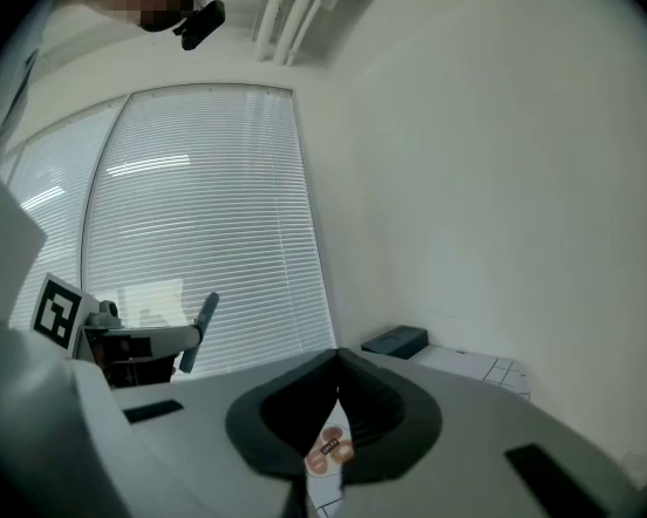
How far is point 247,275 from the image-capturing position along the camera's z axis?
68.2 centimetres

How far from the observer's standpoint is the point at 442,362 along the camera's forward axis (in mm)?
445

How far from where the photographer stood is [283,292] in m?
0.718

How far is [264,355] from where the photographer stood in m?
0.639

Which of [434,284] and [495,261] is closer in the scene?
[495,261]

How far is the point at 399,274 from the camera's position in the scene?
2.362 feet

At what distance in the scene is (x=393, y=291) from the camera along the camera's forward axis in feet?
2.500

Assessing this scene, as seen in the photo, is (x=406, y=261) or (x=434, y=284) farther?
(x=406, y=261)

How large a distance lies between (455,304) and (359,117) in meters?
1.005

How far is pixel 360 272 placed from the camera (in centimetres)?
81.8

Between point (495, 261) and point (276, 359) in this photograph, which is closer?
point (495, 261)

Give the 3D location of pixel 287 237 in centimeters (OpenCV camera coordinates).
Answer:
(-15.6, -9.5, 76.8)

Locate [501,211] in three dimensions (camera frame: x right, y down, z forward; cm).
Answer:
(46.7, -13.3, 33.3)

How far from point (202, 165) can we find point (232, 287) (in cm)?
56.7

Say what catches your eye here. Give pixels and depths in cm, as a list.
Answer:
- knife [204,315]: 18.8 cm

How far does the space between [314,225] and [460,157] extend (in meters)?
0.609

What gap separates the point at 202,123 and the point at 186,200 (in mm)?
458

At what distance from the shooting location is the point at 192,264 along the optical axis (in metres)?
0.614
